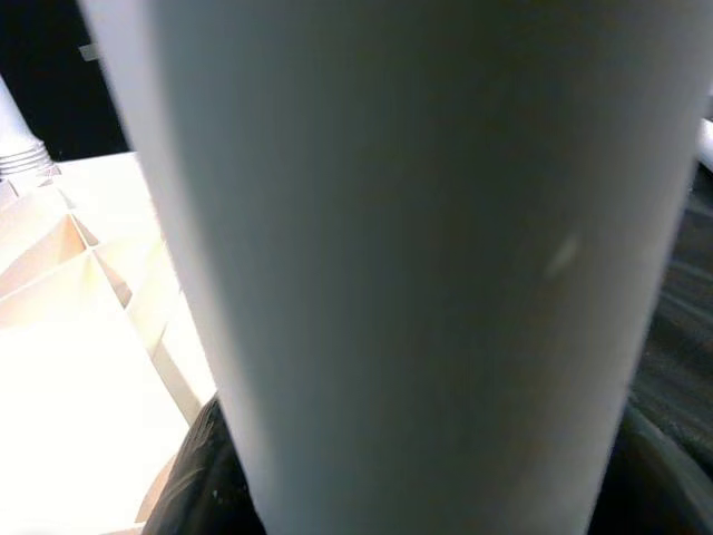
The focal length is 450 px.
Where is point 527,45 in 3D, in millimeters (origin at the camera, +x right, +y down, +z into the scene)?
(14, -18, 38)

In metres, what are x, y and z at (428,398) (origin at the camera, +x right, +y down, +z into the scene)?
(0.008, 0.016, 0.053)

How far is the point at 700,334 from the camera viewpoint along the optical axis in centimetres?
20.5

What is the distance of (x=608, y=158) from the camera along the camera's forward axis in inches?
1.72

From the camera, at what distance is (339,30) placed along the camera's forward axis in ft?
0.121

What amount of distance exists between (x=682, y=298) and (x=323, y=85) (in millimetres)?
254

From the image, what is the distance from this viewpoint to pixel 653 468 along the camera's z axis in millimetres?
60

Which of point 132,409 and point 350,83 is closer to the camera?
point 350,83

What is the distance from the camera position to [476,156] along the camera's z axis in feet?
0.132

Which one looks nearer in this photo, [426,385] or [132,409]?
[426,385]

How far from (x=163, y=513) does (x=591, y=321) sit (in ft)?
0.192

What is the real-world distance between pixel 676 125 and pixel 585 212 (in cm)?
1.4

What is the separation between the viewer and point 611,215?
4.7 centimetres

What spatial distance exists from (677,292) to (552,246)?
0.236 meters

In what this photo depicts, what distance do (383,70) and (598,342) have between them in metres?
0.041

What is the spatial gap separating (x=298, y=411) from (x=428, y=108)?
0.128ft

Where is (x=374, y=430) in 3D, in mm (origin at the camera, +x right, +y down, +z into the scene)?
(2, 21, 55)

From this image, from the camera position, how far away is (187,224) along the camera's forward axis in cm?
5.2

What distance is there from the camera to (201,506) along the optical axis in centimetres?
5.9

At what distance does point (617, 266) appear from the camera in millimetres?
51
